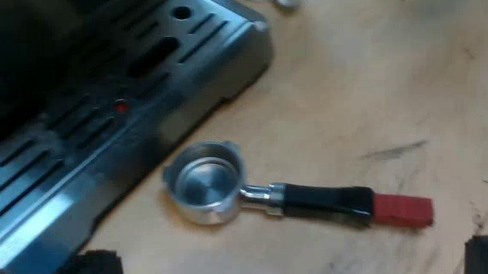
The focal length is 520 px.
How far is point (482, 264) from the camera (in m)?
0.108
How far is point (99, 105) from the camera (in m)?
0.403
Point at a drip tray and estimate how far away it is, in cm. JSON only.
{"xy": [174, 49], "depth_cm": 45.1}
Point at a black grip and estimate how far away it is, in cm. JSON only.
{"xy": [304, 200], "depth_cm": 40.7}
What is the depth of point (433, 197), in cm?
44.4
